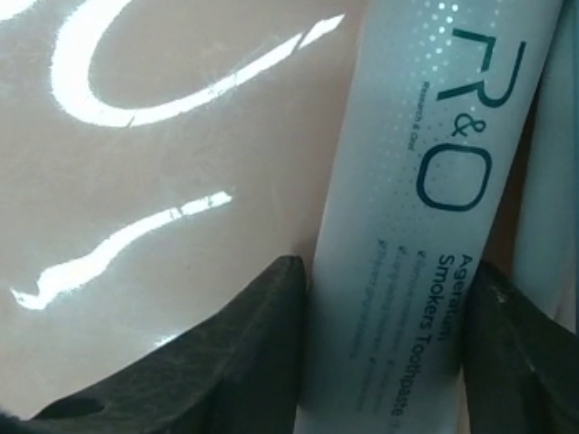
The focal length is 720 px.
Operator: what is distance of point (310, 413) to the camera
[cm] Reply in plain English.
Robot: Along the camera's viewing axis, point (310, 413) is 13.6 cm out.
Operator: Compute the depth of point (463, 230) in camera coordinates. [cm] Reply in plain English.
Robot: Point (463, 230) is at a depth of 11.9 cm.
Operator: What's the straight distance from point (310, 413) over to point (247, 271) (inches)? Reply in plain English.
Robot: A string stretched from point (310, 413) to point (247, 271) would measure 1.3 in.
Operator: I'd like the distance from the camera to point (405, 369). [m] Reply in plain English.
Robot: The distance between the lens and point (405, 369) is 0.129 m.
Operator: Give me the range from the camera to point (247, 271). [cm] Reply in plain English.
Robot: Point (247, 271) sits 15.4 cm from the camera.
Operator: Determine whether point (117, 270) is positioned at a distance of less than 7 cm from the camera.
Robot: nope
